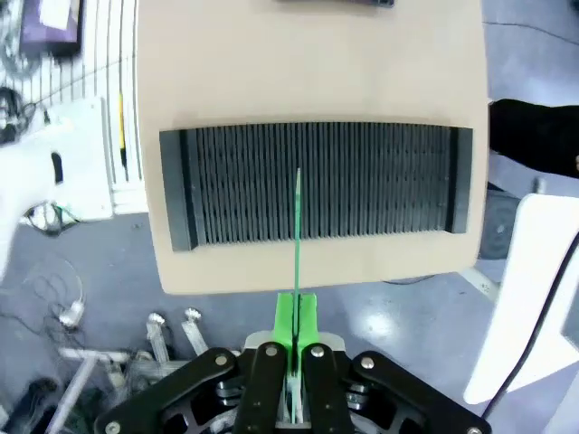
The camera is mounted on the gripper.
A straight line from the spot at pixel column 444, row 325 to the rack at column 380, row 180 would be 159.1 centimeters long.
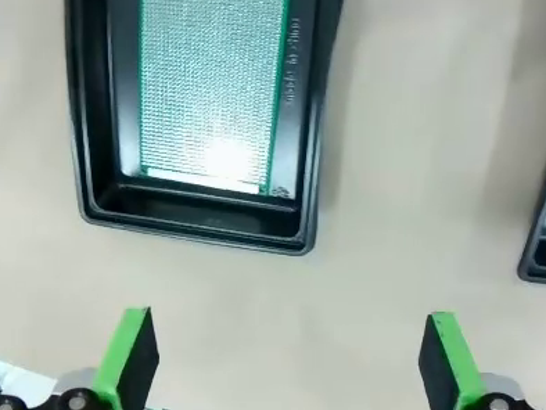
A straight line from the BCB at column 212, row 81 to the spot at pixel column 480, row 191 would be 16.2 centimeters long.
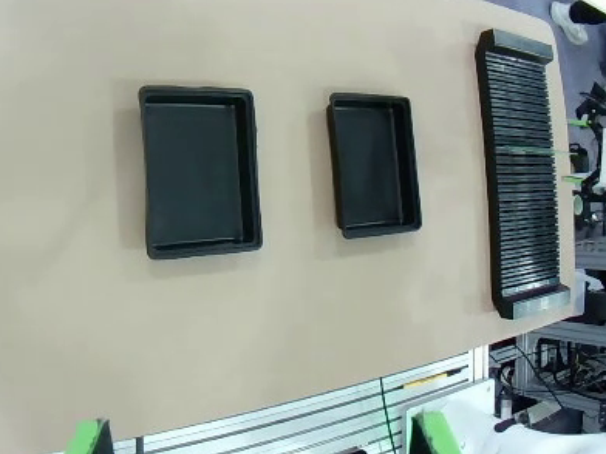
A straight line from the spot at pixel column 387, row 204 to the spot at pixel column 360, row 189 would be 5.1 centimeters long.
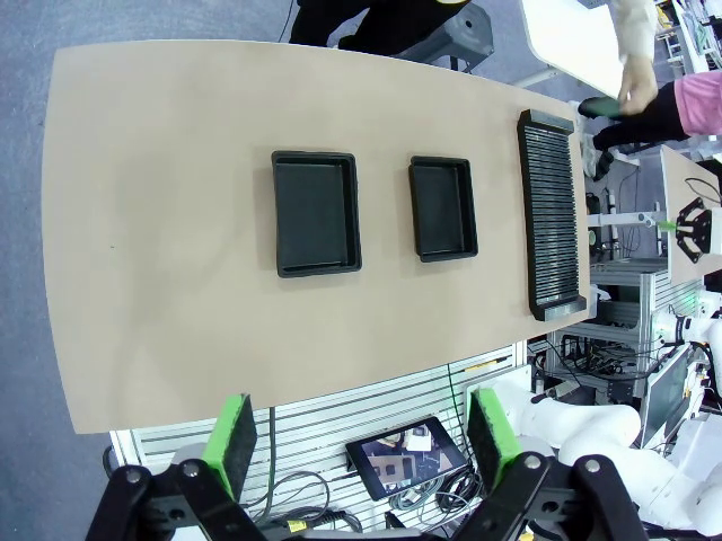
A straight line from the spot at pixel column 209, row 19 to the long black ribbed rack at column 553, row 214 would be 142.5 centimeters long.
